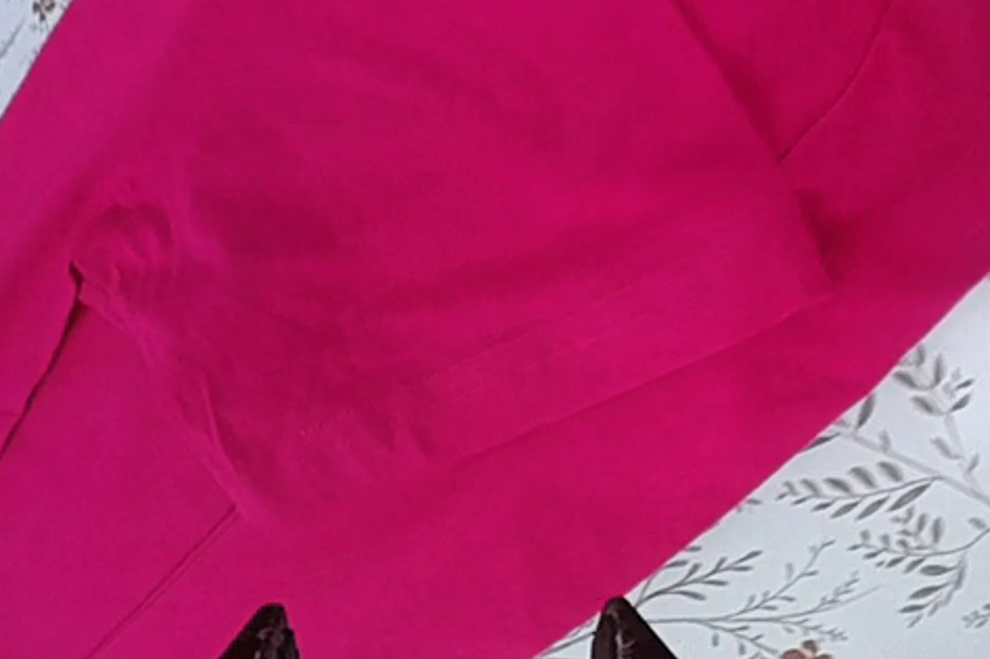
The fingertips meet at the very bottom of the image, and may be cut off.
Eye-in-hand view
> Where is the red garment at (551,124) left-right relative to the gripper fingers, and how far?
right: 2.9cm
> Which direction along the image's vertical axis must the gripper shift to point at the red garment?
up
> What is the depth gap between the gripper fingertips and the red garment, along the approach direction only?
around 10.9cm
